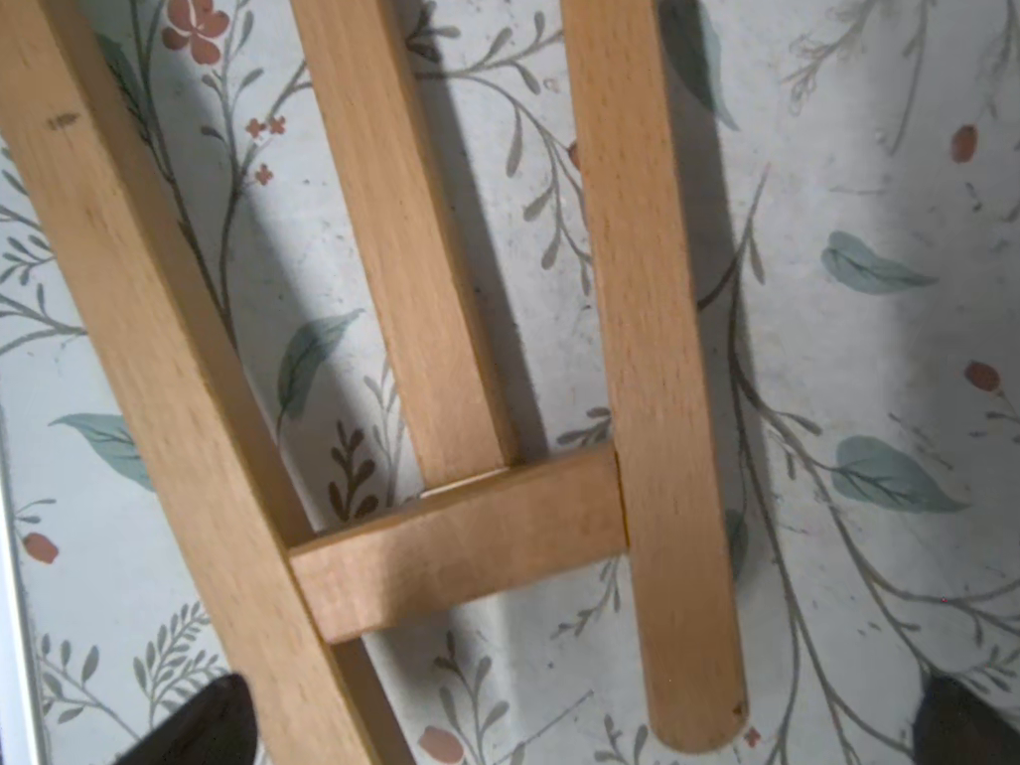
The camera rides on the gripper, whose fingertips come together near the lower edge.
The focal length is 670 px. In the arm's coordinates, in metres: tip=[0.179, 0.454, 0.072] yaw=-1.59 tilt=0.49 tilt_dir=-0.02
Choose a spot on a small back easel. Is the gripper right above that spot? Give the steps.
Small back easel: at (506, 524)
Going straight down, the gripper lands at: (595, 577)
Gap right in the picture ≈ -0.017 m
Gap up in the picture ≈ 0.019 m
Picture right, in the arm's axes = (cos(yaw), sin(yaw)) = (cos(-1.59), sin(-1.59)) = (-0.019, -1.000)
Picture up, in the arm's axes = (-sin(yaw), cos(yaw)) = (1.000, -0.019)
Move = gap right × picture right + gap up × picture up = -0.017 × (-0.019, -1.000) + 0.019 × (1.000, -0.019) = (0.019, 0.017) m
New position = tip + move = (0.179, 0.454) + (0.019, 0.017) = (0.198, 0.471) m
Distance to move = √(0.019² + 0.017²) = 0.025 m
Lined up (within 0.02 m)? 0.025 ≥ 0.02, so no
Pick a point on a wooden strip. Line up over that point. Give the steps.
Wooden strip: at (334, 738)
Going straight down, the gripper lands at: (595, 577)
Gap right in the picture ≈ -0.049 m
Gap up in the picture ≈ -0.019 m
Picture right, in the arm's axes = (cos(yaw), sin(yaw)) = (cos(-1.59), sin(-1.59)) = (-0.019, -1.000)
Picture up, in the arm's axes = (-sin(yaw), cos(yaw)) = (1.000, -0.019)
Move = gap right × picture right + gap up × picture up = -0.049 × (-0.019, -1.000) + (-0.019) × (1.000, -0.019) = (-0.018, 0.049) m
New position = tip + move = (0.179, 0.454) + (-0.018, 0.049) = (0.161, 0.503) m
Distance to move = √((-0.018)² + 0.049²) = 0.052 m
Lined up already (within 0.02 m)? 0.052 ≥ 0.02, so no
